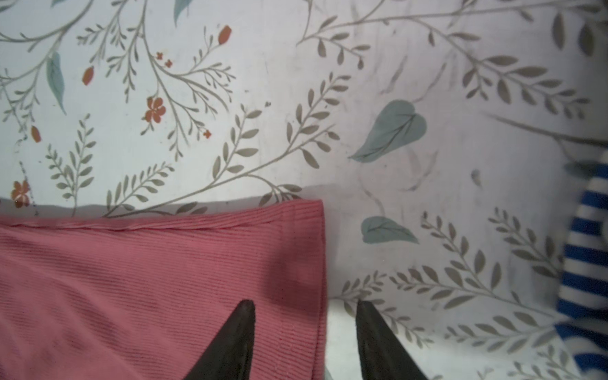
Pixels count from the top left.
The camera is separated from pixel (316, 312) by four inches.
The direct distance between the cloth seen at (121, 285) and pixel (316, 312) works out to four inches.
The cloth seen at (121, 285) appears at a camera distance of five inches.
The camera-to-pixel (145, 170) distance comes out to five inches.
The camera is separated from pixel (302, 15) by four inches.
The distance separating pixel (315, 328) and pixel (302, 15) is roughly five inches.
